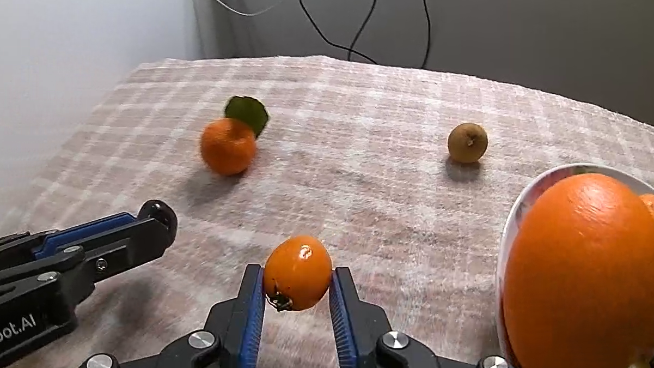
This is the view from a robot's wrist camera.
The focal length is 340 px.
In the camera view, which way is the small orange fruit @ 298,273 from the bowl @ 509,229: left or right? left
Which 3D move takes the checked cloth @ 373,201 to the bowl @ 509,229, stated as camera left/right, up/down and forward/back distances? right 1.9 inches, then down 0.4 inches, then back 2.6 inches
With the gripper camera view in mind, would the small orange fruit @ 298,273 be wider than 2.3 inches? no
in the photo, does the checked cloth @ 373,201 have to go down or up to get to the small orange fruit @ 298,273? down
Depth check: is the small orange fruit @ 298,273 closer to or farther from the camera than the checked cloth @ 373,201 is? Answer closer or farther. closer
